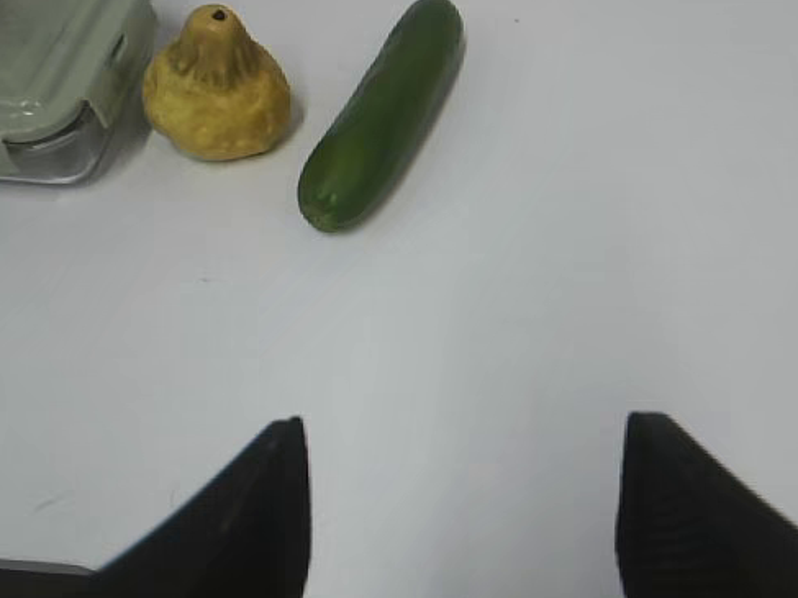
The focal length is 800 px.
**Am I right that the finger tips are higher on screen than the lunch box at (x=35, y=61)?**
no

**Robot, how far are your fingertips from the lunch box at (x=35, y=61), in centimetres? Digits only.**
37.5

